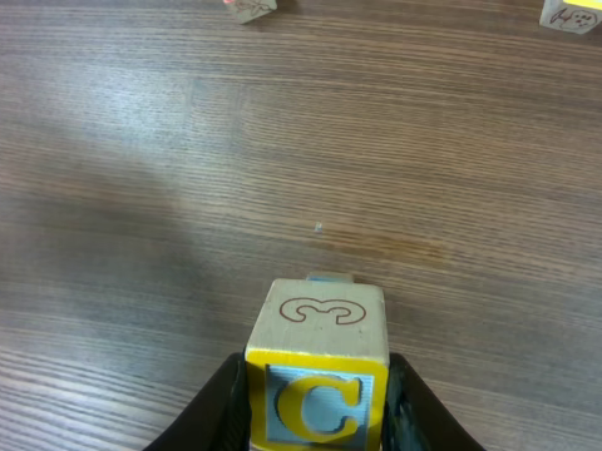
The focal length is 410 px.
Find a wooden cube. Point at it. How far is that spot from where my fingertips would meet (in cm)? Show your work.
Where the fingertips would meet: pixel (317, 373), depth ≈ 9.5 cm
Wooden cube: pixel (317, 348), depth ≈ 8.7 cm
Forward = object depth - fingertip depth = 8.7 - 9.5 = -0.8 cm
Right of the fingertips ≈ 0.0 cm
Down from the fingertips ≈ -0.8 cm
Straight-line distance = √(forward² + right² + down²) = √((-0.8)² + 0.0² + (-0.8)²) = 1.1 cm
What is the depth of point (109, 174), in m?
0.293
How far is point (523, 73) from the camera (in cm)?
26.4
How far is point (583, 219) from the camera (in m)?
0.264
